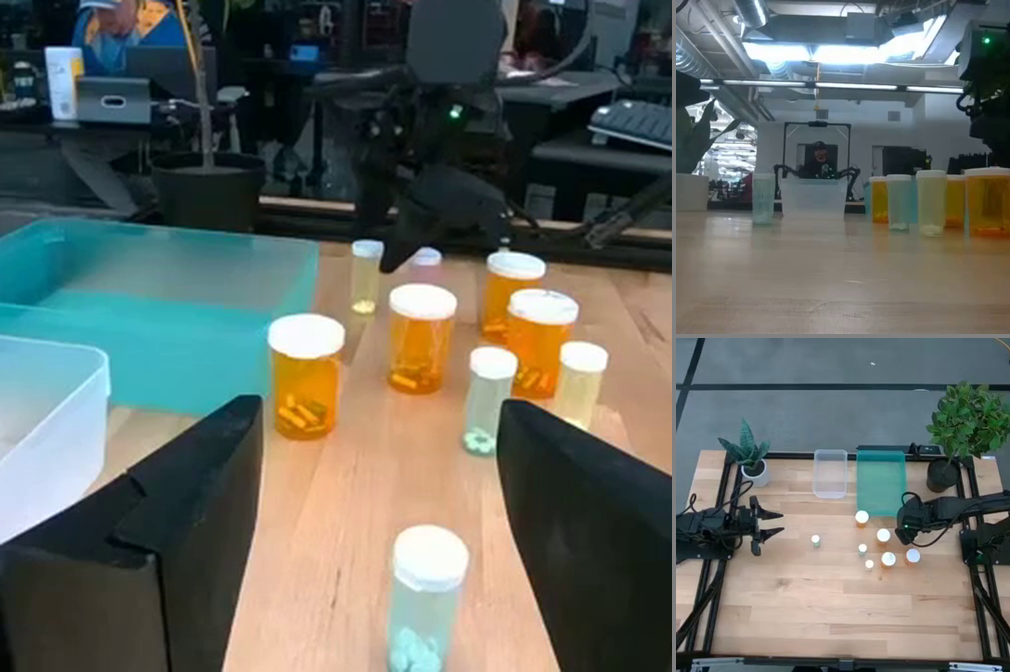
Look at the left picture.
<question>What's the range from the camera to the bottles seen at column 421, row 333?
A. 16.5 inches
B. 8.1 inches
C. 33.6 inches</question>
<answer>A</answer>
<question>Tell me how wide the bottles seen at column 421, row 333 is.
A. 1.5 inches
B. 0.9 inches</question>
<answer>A</answer>
